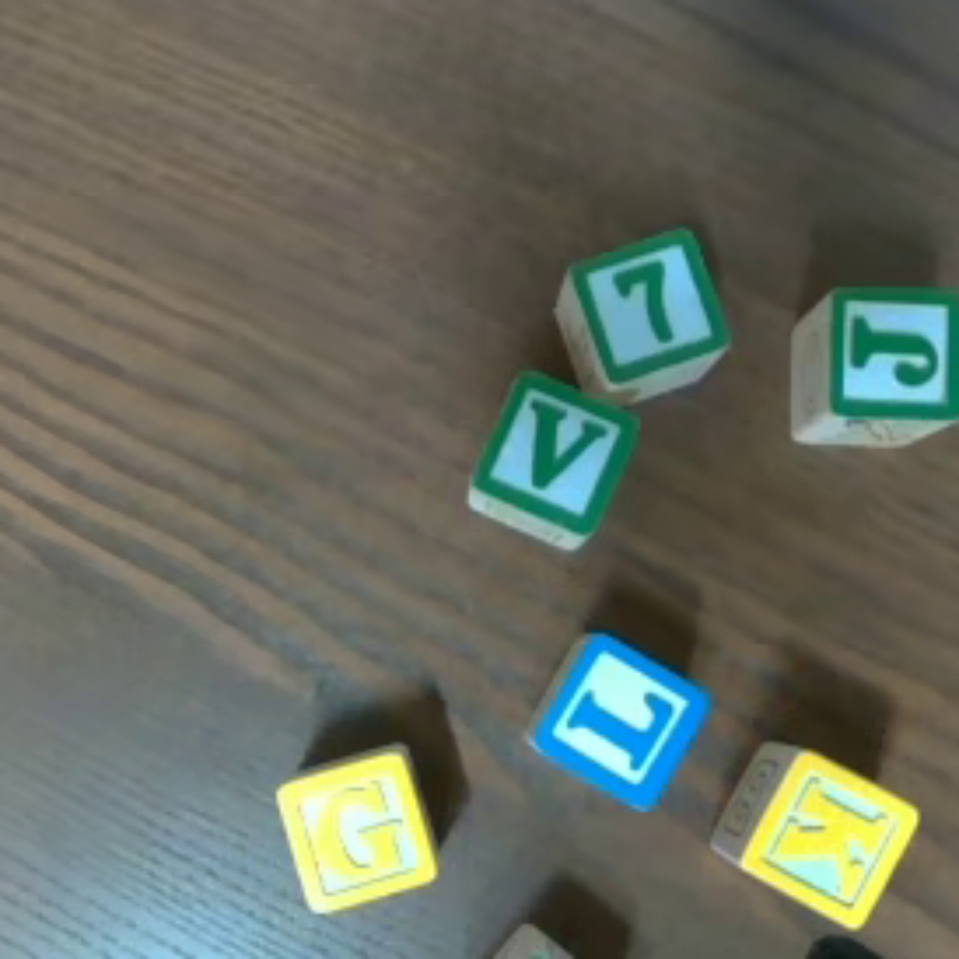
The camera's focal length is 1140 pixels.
Sweeping your gaze up the frame from its lower edge, which would you notice first, the cube seen at <635, 306> or the yellow block seen at <355, 827>?
[A] the yellow block
[B] the cube
=> A
Would light from a torch held at the cube seen at <635, 306> have to travel right or left across the picture to reach the yellow block seen at <355, 827>?
[A] left
[B] right
=> A
A point further along the ray from the yellow block seen at <355, 827> past the cube seen at <635, 306> lies on which side of the cube seen at <635, 306>, right or left?
[A] left
[B] right
=> B
A caption banner slides in from one edge of the photo. From which edge, bottom or top, must it come to cover the cube seen at <635, 306> before the yellow block seen at <355, 827>?
[A] top
[B] bottom
=> A
